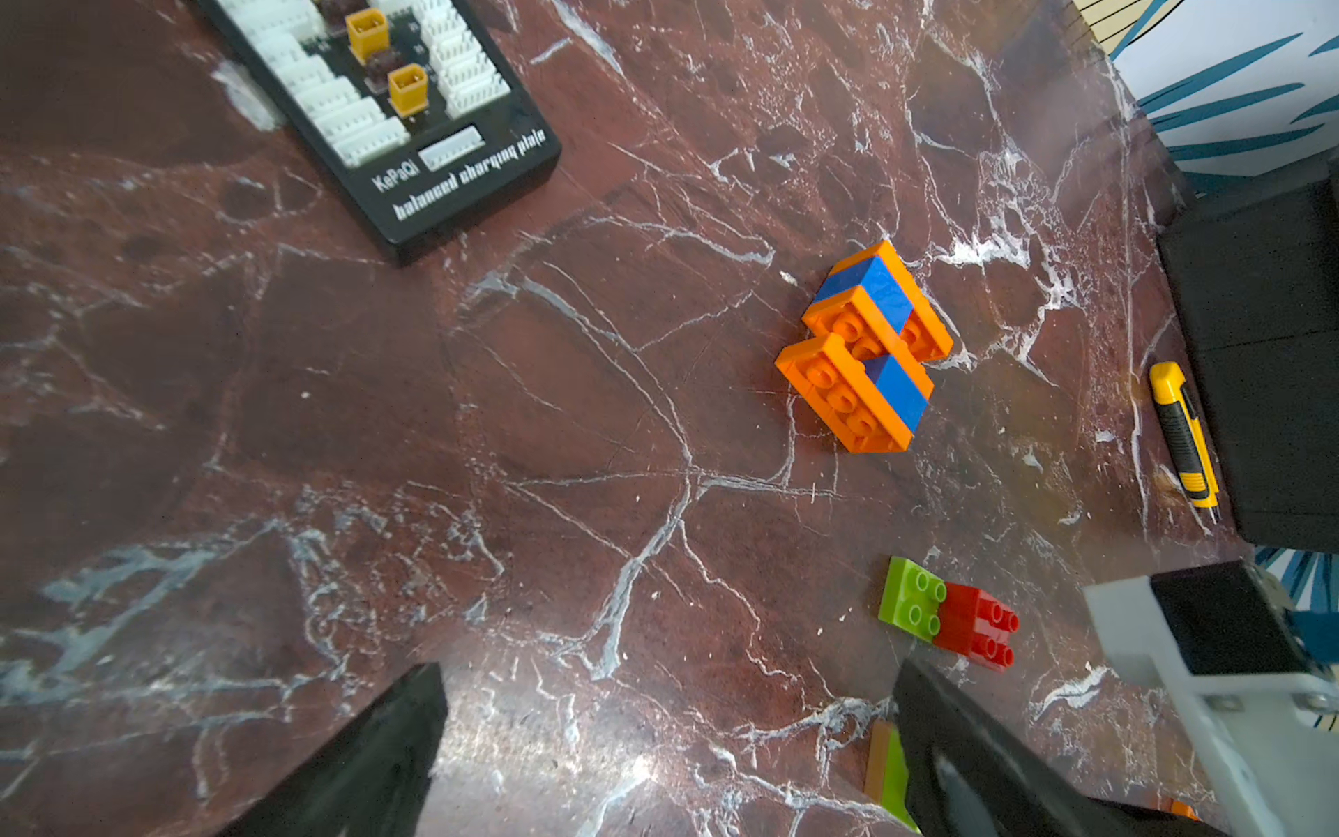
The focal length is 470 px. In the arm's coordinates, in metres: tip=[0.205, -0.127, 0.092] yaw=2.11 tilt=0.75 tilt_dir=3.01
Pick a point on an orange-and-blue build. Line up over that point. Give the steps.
Orange-and-blue build: at (858, 373)
Going straight down, the gripper lands at: (550, 590)
Offset right in the picture ~ 0.123 m
Offset up in the picture ~ 0.079 m
Picture right, in the arm's axes = (cos(yaw), sin(yaw)) = (cos(2.11), sin(2.11)) = (-0.513, 0.858)
Picture up, in the arm's axes = (-sin(yaw), cos(yaw)) = (-0.858, -0.513)
Move = offset right * picture right + offset up * picture up = 0.123 * (-0.513, 0.858) + 0.079 * (-0.858, -0.513) = (-0.131, 0.065) m
Goal = tip + move = (0.205, -0.127) + (-0.131, 0.065) = (0.074, -0.062) m
Distance to move = sqrt((-0.131)**2 + 0.065**2) = 0.146 m
Lined up already (within 0.02 m)? 0.146 >= 0.02, so no
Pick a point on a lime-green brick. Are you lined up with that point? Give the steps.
Lime-green brick: at (913, 591)
Going straight down, the gripper lands at: (550, 590)
Offset right in the picture ~ 0.183 m
Offset up in the picture ~ -0.019 m
Picture right, in the arm's axes = (cos(yaw), sin(yaw)) = (cos(2.11), sin(2.11)) = (-0.513, 0.858)
Picture up, in the arm's axes = (-sin(yaw), cos(yaw)) = (-0.858, -0.513)
Move = offset right * picture right + offset up * picture up = 0.183 * (-0.513, 0.858) + (-0.019) * (-0.858, -0.513) = (-0.078, 0.167) m
Goal = tip + move = (0.205, -0.127) + (-0.078, 0.167) = (0.127, 0.040) m
Distance to move = sqrt((-0.078)**2 + 0.167**2) = 0.184 m
Lined up (within 0.02 m)? 0.184 >= 0.02, so no
